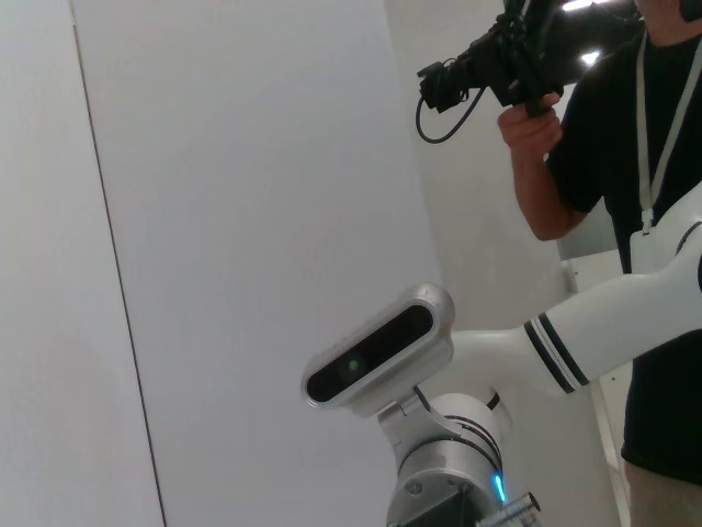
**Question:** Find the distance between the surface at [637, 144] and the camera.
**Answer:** 89.4cm

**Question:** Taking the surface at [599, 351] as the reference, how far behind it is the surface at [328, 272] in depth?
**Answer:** 27.2cm

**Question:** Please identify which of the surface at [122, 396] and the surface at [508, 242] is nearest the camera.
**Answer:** The surface at [122, 396]

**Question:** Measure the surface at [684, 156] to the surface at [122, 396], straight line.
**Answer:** 73.1cm

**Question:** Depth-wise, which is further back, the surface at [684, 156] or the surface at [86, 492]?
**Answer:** The surface at [684, 156]

